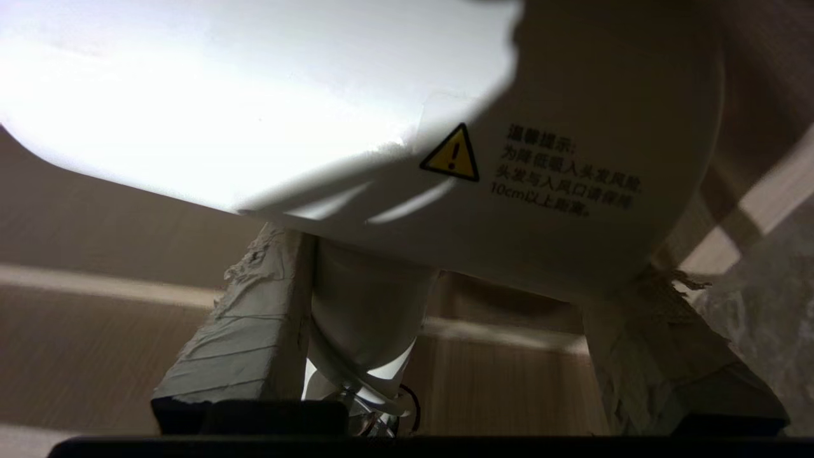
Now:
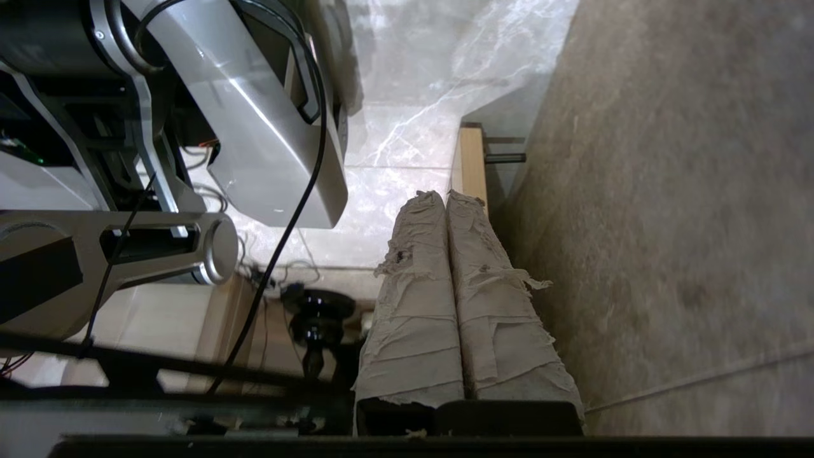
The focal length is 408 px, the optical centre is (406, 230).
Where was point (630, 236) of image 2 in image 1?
out of view
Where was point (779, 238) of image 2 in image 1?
out of view
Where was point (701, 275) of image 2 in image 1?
out of view
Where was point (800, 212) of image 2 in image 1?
out of view
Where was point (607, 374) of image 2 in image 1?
out of view
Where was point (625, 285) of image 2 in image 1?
out of view
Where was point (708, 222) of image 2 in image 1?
out of view
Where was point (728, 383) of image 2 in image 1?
out of view
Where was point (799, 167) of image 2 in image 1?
out of view
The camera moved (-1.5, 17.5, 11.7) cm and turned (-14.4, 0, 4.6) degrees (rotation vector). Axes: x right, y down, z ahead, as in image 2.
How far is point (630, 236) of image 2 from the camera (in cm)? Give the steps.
In image 1: out of view, so can't triangulate
Depth ≈ 44.5 cm
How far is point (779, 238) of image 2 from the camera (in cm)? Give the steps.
In image 1: out of view, so can't triangulate
Depth ≈ 26.0 cm
